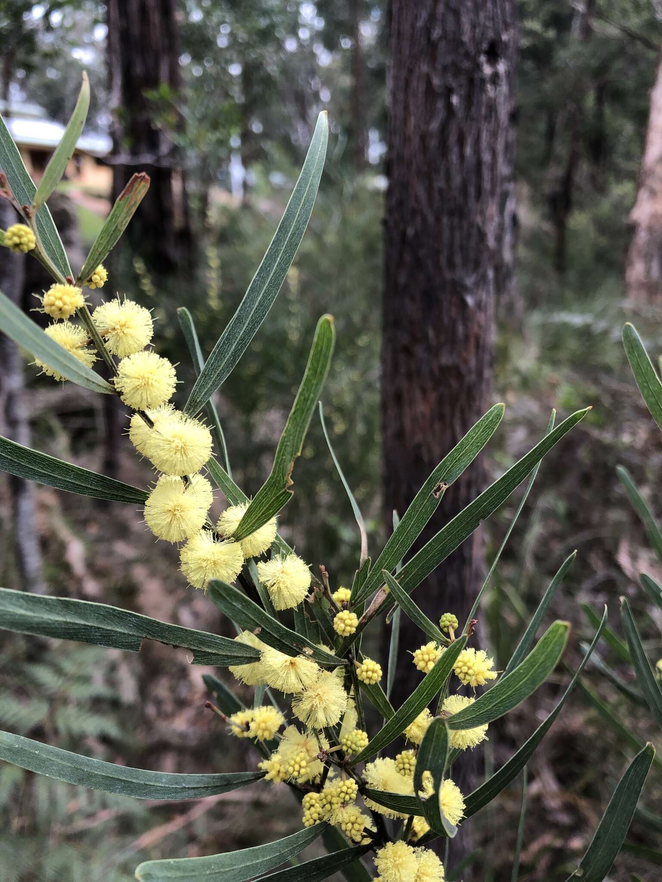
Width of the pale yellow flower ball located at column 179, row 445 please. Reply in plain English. Somewhere near 1.0 cm.
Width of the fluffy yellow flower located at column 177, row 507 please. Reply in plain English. Somewhere near 1.2 cm.
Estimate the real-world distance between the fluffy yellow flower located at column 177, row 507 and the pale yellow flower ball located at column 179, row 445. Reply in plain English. They're about 1.0 cm apart.
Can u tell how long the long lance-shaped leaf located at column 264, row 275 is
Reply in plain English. 5.1 cm end to end.
